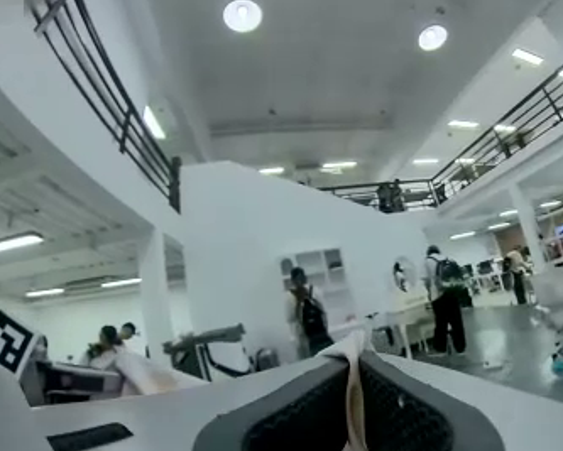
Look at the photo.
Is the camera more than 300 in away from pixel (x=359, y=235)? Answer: no
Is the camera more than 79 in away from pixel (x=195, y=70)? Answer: yes
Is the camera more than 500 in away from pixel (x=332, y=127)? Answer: no
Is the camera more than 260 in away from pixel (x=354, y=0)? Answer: no
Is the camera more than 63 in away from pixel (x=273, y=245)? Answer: yes
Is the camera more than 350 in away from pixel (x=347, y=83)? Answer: no
